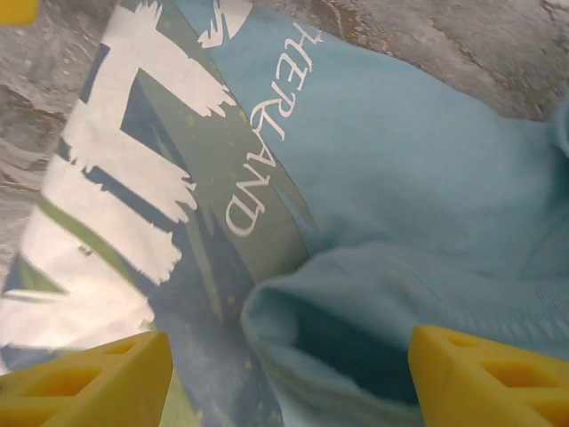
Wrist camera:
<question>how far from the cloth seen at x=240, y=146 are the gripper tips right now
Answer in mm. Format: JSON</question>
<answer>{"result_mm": 94}</answer>
